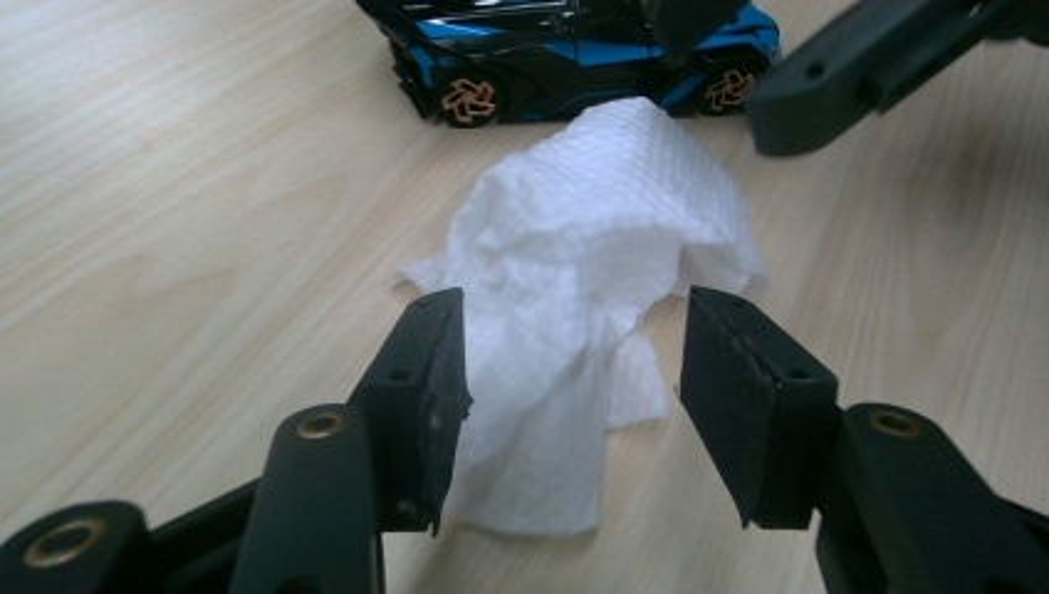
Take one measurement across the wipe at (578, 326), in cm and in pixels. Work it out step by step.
Actual size: about 6.4 cm
Endpoints: (448, 241), (661, 380)
Apparent size = sqrt((661 - 448)^2 + (380 - 241)^2) = 254 px
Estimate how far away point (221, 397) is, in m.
0.12
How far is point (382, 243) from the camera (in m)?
0.15
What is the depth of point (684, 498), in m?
0.12
